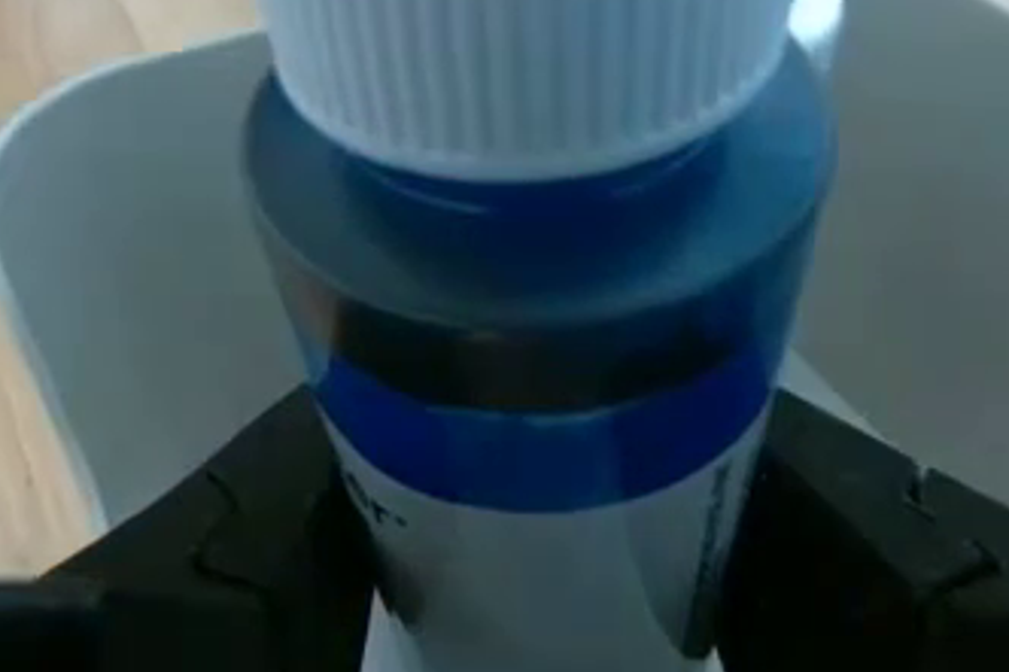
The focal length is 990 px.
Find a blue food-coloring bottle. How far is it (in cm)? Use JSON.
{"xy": [536, 132], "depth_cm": 5.1}
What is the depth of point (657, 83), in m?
0.050
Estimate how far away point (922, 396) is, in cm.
18.3
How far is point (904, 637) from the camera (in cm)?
6.1
